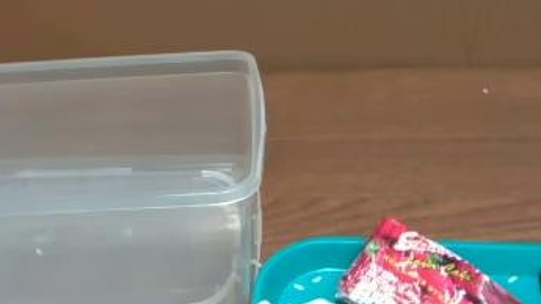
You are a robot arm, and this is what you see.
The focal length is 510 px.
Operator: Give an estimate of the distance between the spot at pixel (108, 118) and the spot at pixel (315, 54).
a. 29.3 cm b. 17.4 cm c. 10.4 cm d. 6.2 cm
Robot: a.
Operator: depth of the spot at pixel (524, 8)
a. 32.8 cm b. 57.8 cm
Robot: b.
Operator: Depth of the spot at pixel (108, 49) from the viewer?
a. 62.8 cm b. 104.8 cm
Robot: a.
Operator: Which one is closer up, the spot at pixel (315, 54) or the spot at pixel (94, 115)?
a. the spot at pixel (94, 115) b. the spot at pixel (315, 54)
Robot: a.
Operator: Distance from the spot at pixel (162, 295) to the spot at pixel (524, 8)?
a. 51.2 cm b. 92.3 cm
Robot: a.
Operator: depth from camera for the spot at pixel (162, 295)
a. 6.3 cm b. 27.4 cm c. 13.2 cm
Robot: b.
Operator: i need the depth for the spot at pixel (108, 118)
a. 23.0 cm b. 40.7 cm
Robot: b.
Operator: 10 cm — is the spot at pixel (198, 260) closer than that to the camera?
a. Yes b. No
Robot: b.
